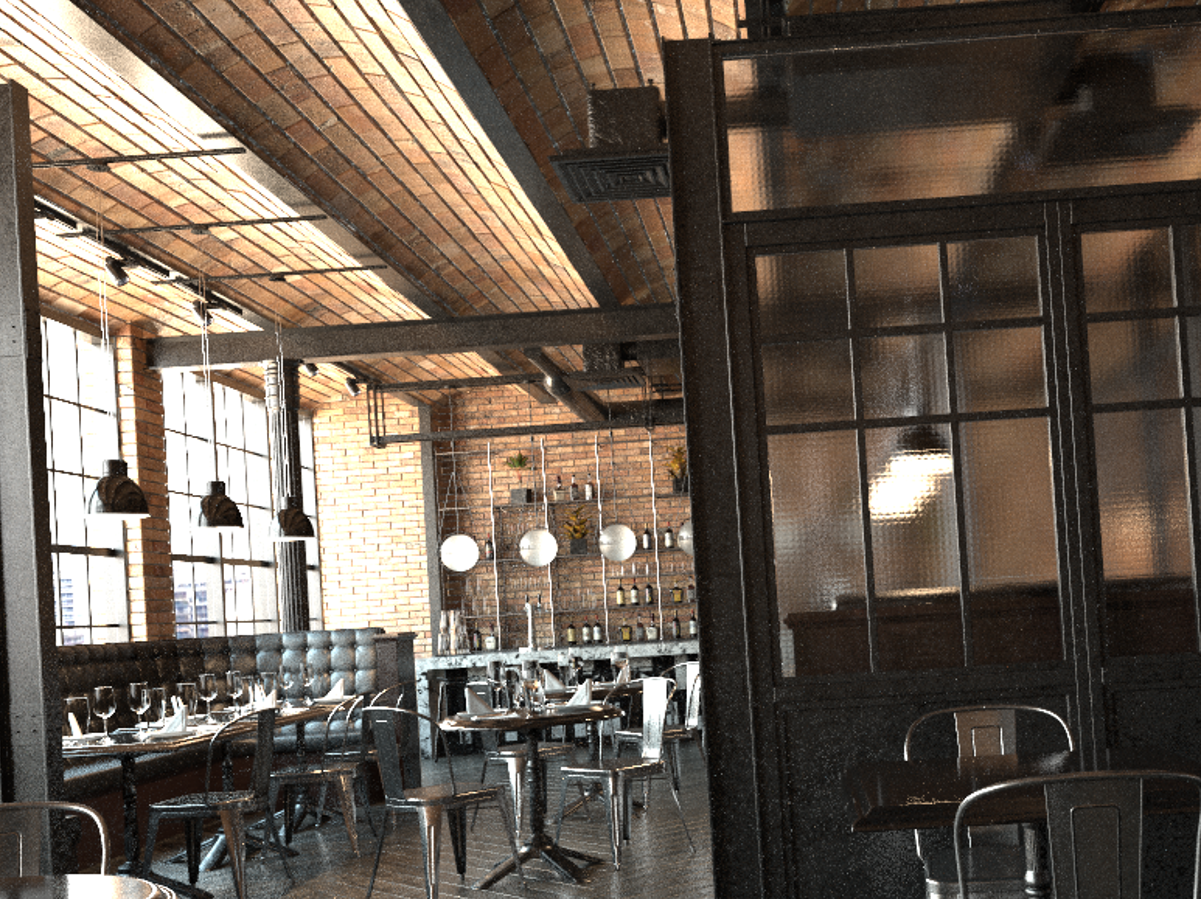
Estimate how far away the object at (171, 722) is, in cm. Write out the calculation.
Opposite edges: (147, 735), (187, 715)
Real size ≈ 20.7 cm
Size in pixels = √((187 − 147)² + (735 − 715)²) = 45 px
Focal length ≈ 1380 px
Distance = focal length × real size / size in pixels = 1380 × 20.7 / 45 = 634.8 cm
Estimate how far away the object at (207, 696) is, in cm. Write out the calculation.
Opposite edges: (205, 672), (211, 719)
Real size ≈ 25.4 cm
Size in pixels = √((211 − 205)² + (719 − 672)²) = 47 px
Distance = focal length × real size / size in pixels = 1380 × 25.4 / 47 = 745.8 cm
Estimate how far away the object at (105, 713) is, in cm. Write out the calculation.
Opposite edges: (105, 685), (105, 737)
Real size ≈ 23.3 cm
Size in pixels = 737 − 685 = 52 px
Distance = focal length × real size / size in pixels = 1380 × 23.3 / 52 = 618.3 cm
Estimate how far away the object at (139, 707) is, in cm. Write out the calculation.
Opposite edges: (140, 681), (139, 732)
Real size ≈ 24.1 cm
Size in pixels = √((140 − 139)² + (732 − 681)²) = 51 px
Distance = focal length × real size / size in pixels = 1380 × 24.1 / 51 = 652.1 cm
